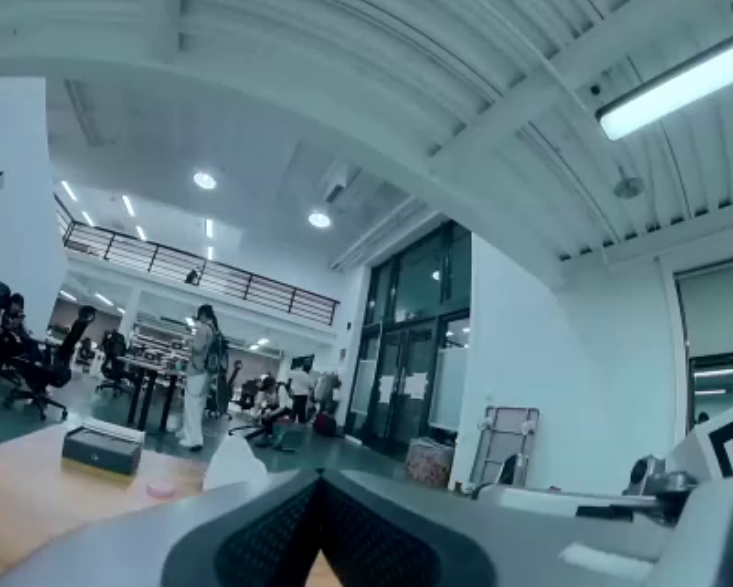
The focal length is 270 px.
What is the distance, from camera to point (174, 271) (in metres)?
5.45

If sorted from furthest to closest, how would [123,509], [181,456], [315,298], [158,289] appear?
1. [315,298]
2. [158,289]
3. [181,456]
4. [123,509]

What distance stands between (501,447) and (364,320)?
438.9 cm

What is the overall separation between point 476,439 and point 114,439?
3288 mm

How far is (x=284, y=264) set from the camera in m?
7.03

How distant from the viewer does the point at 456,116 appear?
1.63 meters

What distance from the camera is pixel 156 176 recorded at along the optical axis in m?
5.28

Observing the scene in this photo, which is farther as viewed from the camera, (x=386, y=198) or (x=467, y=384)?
(x=386, y=198)

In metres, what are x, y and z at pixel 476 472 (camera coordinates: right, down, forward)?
(1.248, 1.856, 2.549)

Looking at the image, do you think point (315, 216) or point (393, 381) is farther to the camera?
point (315, 216)

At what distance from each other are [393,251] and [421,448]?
425.4cm

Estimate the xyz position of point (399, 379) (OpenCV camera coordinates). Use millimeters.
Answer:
(628, 1548, 4885)

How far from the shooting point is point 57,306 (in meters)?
4.60

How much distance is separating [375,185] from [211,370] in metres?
4.62

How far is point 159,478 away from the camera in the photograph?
610 millimetres

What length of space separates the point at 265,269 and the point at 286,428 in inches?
180.76

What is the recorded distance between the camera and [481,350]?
3.33m

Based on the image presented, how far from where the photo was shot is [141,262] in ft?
16.62

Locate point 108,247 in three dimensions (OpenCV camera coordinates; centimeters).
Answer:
(-599.3, -132.4, 483.6)

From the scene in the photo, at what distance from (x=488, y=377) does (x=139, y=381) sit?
13.345 feet

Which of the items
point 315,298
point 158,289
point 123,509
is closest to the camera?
point 123,509

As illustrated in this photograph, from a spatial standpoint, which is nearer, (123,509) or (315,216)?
(123,509)

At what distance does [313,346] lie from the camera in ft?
22.65
